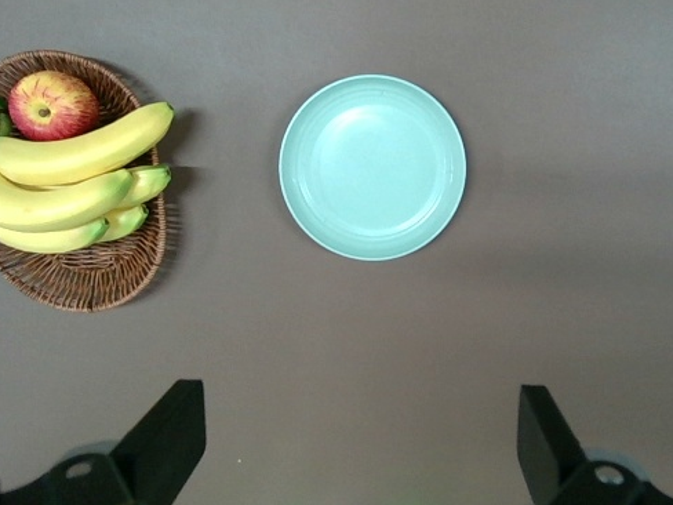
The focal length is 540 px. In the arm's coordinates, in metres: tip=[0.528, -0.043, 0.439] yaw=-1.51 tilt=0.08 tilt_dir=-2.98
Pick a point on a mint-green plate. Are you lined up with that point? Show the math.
Mint-green plate: pixel (371, 162)
Spot straight below the gripper: (383, 205)
Error right in the image ≈ -0.012 m
Error up in the image ≈ 0.048 m
Image right, in the arm's axes = (cos(yaw), sin(yaw)) = (cos(-1.51), sin(-1.51)) = (0.061, -0.998)
Image up, in the arm's axes = (-sin(yaw), cos(yaw)) = (0.998, 0.061)
Move = error right * image right + error up * image up = -0.012 * (0.061, -0.998) + 0.048 * (0.998, 0.061) = (0.047, 0.015) m
Target = tip + move = (0.528, -0.043) + (0.047, 0.015) = (0.575, -0.028) m
Length of the move = sqrt(0.047^2 + 0.015^2) = 0.049 m
Lined up (within 0.02 m)? 0.049 >= 0.02, so no
